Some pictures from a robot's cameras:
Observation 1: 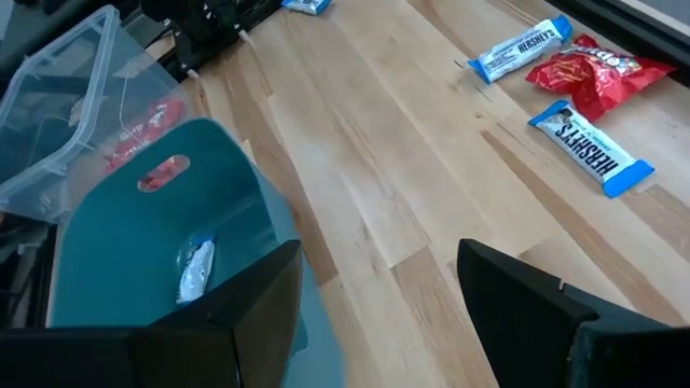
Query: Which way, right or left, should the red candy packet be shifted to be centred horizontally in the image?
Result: left
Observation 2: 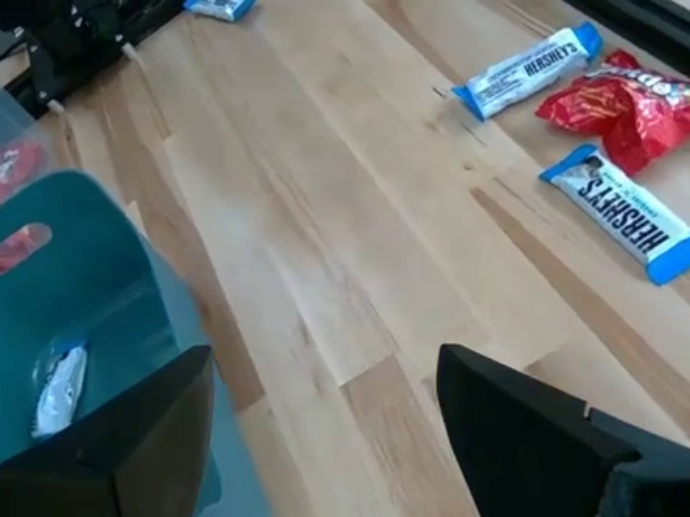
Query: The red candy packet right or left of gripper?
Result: right
